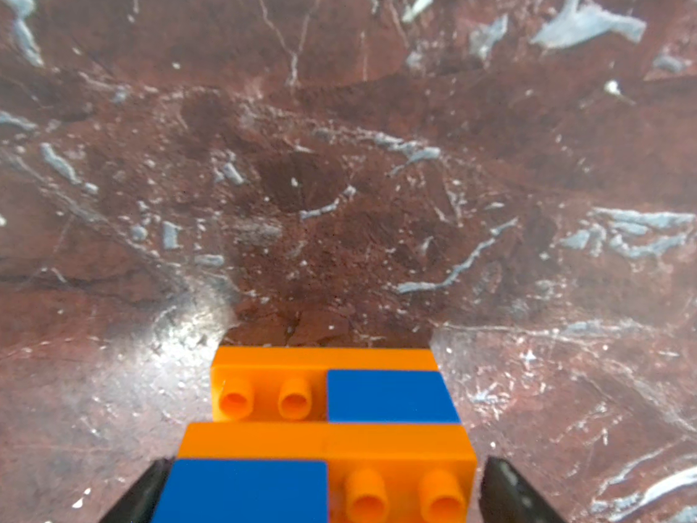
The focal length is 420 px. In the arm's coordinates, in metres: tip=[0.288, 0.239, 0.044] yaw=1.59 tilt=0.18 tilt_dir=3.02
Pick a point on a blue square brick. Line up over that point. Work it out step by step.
Blue square brick: at (236, 509)
Going straight down, the gripper lands at: (330, 479)
Offset right in the image ≈ -0.018 m
Offset up in the image ≈ 0.010 m (measured parallel to the ground, though from here the point appears below the landing spot)
Image right, in the arm's axes = (cos(yaw), sin(yaw)) = (cos(1.59), sin(1.59)) = (-0.019, 1.000)
Image up, in the arm's axes = (-sin(yaw), cos(yaw)) = (-1.000, -0.019)
Move = offset right × image right + offset up × image up = -0.018 × (-0.019, 1.000) + 0.010 × (-1.000, -0.019) = (-0.010, -0.018) m
New position = tip + move = (0.288, 0.239) + (-0.010, -0.018) = (0.278, 0.221) m
Distance to move = √((-0.010)² + (-0.018)²) = 0.021 m
Lined up already (within 0.02 m)? 0.021 ≥ 0.02, so no
